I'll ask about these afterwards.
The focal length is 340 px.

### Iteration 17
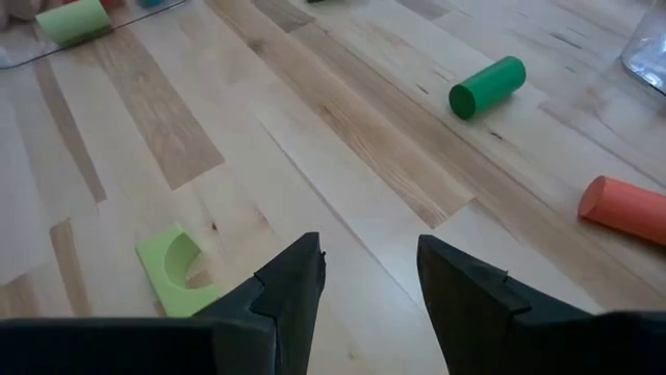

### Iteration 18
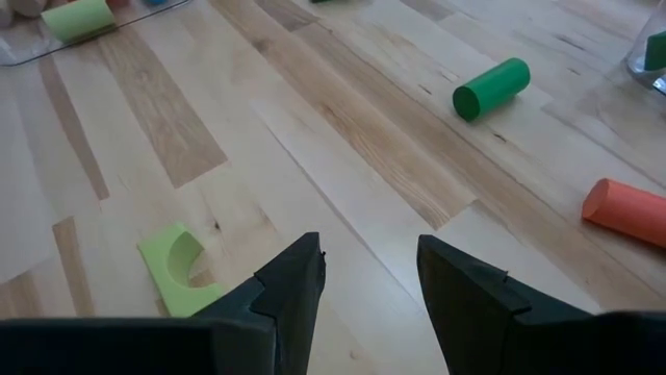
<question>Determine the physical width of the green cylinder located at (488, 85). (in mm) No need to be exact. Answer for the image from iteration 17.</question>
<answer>About 29 millimetres across.</answer>
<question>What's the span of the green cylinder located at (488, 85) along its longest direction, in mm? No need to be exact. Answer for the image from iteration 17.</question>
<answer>around 68 millimetres</answer>
